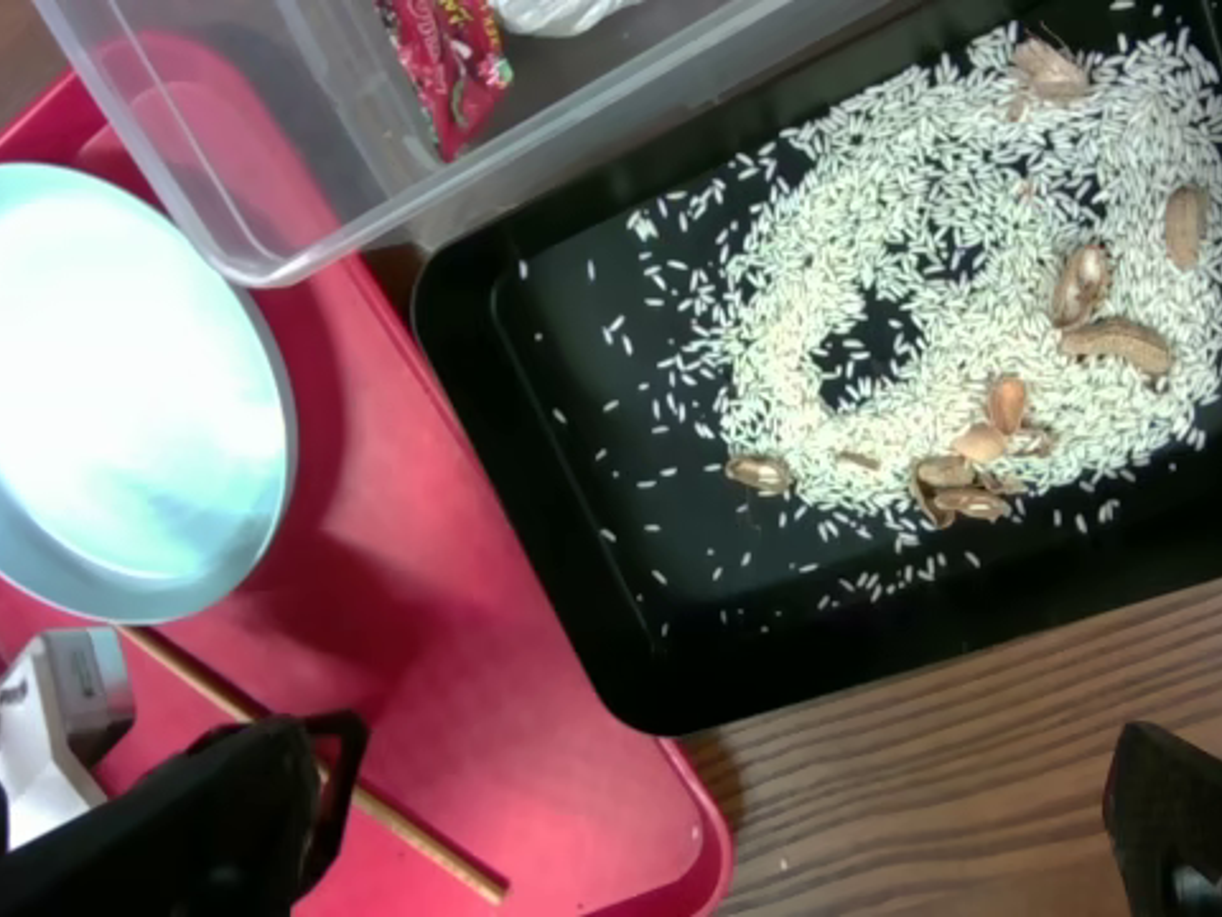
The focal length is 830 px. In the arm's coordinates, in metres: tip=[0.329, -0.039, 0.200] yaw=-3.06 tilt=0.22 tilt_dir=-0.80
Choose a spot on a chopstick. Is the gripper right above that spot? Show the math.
Chopstick: pixel (171, 658)
Spot straight below the gripper: (796, 407)
Error right in the picture: about -0.278 m
Error up in the picture: about -0.125 m
Picture right, in the arm's axes = (cos(yaw), sin(yaw)) = (cos(-3.06), sin(-3.06)) = (-0.997, -0.082)
Picture up, in the arm's axes = (-sin(yaw), cos(yaw)) = (0.082, -0.997)
Move = error right * picture right + error up * picture up = -0.278 * (-0.997, -0.082) + (-0.125) * (0.082, -0.997) = (0.267, 0.147) m
New position = tip + move = (0.329, -0.039) + (0.267, 0.147) = (0.596, 0.108) m
Length of the move = sqrt(0.267^2 + 0.147^2) = 0.305 m
Lined up (within 0.02 m)? 0.305 >= 0.02, so no
